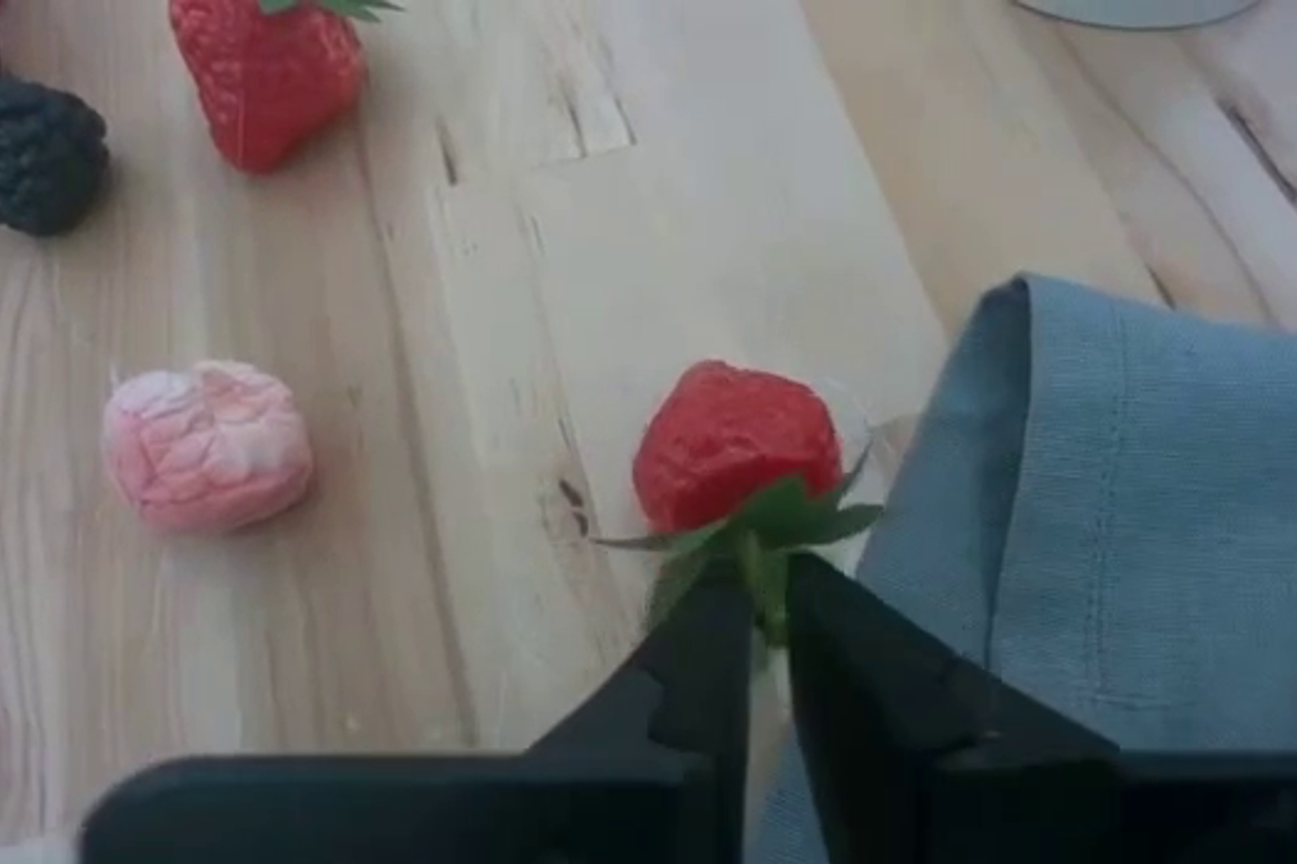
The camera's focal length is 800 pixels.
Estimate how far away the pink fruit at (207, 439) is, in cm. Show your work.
Physical size ≈ 2.6 cm
Edge pixels: (207, 363), (207, 530)
Size in pixels = 530 − 363 = 167 px
Distance = focal length × physical size / size in pixels = 800 × 2.6 / 167 = 12.5 cm
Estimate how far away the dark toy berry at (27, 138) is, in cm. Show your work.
Physical size ≈ 2.6 cm
Edge pixels: (2, 223), (43, 86)
Size in pixels = √((43 − 2)² + (223 − 86)²) = 143 px
Distance = focal length × physical size / size in pixels = 800 × 2.6 / 143 = 14.5 cm
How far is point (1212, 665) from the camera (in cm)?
11.3
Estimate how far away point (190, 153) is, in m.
0.161
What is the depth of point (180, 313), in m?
0.149
